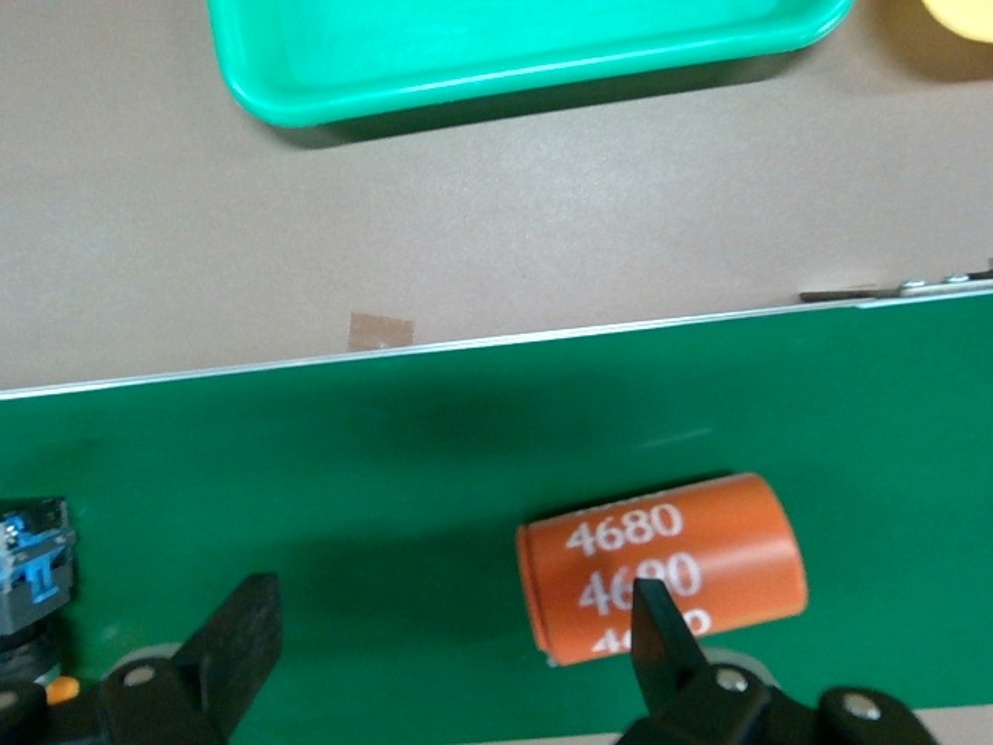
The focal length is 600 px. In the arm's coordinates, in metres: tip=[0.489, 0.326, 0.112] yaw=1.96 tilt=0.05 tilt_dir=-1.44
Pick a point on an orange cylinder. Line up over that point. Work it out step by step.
Orange cylinder: at (716, 539)
Where the gripper would land: (475, 530)
Error right in the image ≈ 0.076 m
Error up in the image ≈ 0.007 m
Image right, in the arm's axes = (cos(yaw), sin(yaw)) = (cos(1.96), sin(1.96)) = (-0.379, 0.925)
Image up, in the arm's axes = (-sin(yaw), cos(yaw)) = (-0.925, -0.379)
Move = error right × image right + error up × image up = 0.076 × (-0.379, 0.925) + 0.007 × (-0.925, -0.379) = (-0.035, 0.068) m
New position = tip + move = (0.489, 0.326) + (-0.035, 0.068) = (0.454, 0.394) m
Length of the move = √((-0.035)² + 0.068²) = 0.076 m
Lined up before moving (within 0.02 m)? 0.076 ≥ 0.02, so no
